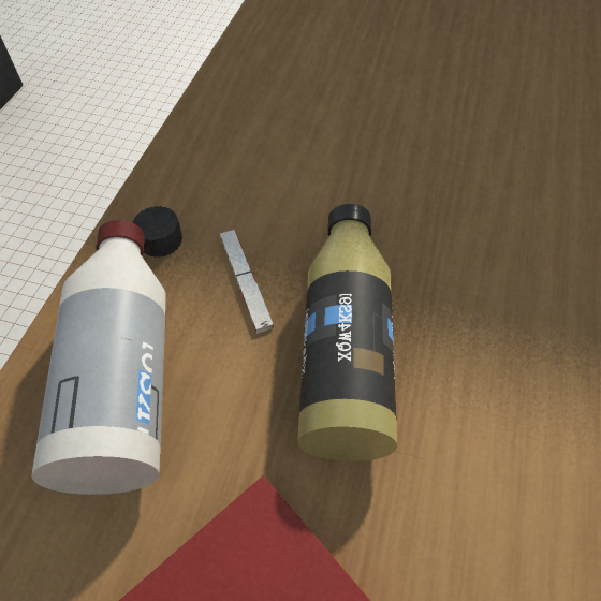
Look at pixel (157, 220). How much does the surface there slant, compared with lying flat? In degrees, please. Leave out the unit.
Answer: 0
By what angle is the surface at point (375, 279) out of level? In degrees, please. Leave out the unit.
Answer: 32
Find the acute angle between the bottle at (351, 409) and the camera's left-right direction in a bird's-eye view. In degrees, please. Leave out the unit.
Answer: 87
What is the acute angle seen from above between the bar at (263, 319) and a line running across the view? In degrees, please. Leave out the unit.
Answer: 70
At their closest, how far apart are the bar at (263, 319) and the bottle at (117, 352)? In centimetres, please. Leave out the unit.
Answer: 5.3
